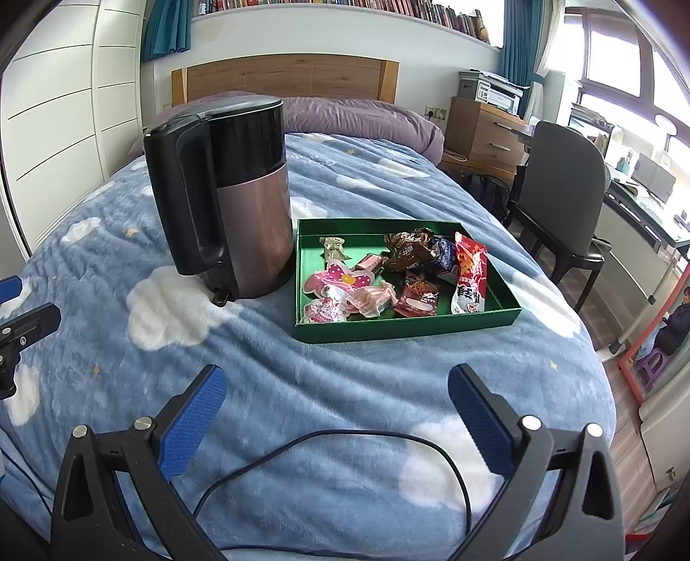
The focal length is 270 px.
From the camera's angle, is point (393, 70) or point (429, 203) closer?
point (429, 203)

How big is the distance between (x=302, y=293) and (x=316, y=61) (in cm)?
172.6

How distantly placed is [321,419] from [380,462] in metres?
0.066

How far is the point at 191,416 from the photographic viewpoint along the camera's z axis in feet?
0.248

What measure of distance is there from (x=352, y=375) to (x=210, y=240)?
20.5cm

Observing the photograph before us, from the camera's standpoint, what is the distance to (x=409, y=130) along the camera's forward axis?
1.092 meters

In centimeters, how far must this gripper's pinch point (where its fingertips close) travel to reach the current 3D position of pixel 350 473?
13.1

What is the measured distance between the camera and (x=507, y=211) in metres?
1.380

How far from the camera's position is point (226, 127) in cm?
19.0

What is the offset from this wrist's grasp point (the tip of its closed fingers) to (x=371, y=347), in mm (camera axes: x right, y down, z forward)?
(36, 27, 155)

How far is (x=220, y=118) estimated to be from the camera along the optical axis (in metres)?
0.182

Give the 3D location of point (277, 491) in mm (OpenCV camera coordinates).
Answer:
(-48, 165, 166)

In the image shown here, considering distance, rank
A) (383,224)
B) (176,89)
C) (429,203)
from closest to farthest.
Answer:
(383,224) → (429,203) → (176,89)

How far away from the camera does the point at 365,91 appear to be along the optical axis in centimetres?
140.8

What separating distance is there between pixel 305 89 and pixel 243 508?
1.926 metres

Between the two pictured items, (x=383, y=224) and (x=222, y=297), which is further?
(x=383, y=224)

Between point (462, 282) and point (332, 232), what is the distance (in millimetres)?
225

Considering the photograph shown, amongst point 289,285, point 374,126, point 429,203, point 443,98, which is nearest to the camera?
point 289,285

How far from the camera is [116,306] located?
0.941ft

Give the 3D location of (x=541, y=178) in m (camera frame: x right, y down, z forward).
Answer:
(0.827, -0.444, 0.767)

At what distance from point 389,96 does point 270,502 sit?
6.492ft

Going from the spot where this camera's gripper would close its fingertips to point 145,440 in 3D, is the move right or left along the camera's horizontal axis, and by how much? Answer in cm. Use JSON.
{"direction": "left", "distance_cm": 5.8}

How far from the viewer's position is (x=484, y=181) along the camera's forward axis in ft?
4.510

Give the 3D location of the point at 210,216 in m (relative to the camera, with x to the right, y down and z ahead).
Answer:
(-0.130, -0.074, 0.244)

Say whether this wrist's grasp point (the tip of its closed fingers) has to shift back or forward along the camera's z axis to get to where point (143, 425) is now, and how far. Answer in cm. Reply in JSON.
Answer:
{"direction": "back", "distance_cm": 6.9}

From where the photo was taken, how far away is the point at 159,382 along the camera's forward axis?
0.734 ft

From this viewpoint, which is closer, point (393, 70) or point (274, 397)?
point (274, 397)
